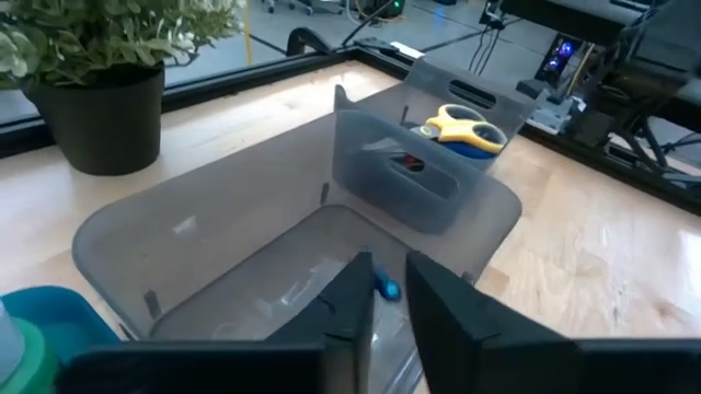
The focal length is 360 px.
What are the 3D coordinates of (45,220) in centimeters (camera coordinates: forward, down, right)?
(22.8, 1.3, -20.0)

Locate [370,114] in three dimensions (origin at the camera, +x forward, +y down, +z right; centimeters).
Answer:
(26.4, -6.4, 1.3)

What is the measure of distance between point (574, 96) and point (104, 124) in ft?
1.80

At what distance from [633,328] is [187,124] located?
1.376 ft

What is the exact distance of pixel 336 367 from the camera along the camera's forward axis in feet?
0.13

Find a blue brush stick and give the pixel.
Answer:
(386, 287)

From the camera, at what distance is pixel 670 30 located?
1.236 ft

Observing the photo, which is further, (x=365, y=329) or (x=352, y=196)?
(x=352, y=196)

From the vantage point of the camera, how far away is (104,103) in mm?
225

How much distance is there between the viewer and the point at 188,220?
18.2 cm

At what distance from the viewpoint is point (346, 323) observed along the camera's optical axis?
0.207ft

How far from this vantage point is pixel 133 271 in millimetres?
166

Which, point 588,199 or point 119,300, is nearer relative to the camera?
point 119,300

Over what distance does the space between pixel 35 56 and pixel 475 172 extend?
0.24 metres

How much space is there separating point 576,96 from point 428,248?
37.2 centimetres

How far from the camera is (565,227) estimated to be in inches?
13.72

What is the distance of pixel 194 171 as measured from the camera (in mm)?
170

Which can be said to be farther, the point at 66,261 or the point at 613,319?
the point at 613,319
